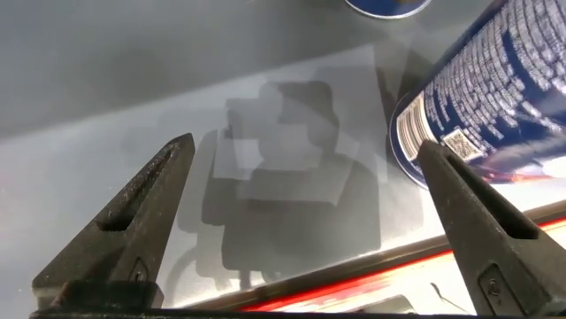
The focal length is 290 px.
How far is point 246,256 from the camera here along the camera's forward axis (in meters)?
0.157

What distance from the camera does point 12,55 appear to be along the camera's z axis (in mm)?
188

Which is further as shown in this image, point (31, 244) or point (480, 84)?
point (31, 244)

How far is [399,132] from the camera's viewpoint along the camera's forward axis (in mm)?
152

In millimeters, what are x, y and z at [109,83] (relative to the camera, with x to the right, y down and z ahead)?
(-110, -50, 180)

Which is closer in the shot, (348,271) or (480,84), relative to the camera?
(480,84)

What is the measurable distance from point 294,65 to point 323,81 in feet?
0.068

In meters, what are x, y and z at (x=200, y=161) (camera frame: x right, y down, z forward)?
(-0.048, -0.001, 0.168)

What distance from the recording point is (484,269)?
0.274 ft

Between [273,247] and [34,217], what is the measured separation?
0.141m

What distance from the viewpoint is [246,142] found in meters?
0.169

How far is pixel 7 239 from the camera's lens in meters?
0.165

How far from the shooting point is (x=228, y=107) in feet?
0.569

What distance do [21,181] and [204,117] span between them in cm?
11.6

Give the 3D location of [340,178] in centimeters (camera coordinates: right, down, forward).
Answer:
(3.2, 0.9, 16.2)

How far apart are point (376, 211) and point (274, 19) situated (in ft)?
0.434

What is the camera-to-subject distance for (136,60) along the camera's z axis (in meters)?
0.182

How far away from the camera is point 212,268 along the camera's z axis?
156 millimetres

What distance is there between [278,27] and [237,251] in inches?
5.42

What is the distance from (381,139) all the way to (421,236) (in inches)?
2.24
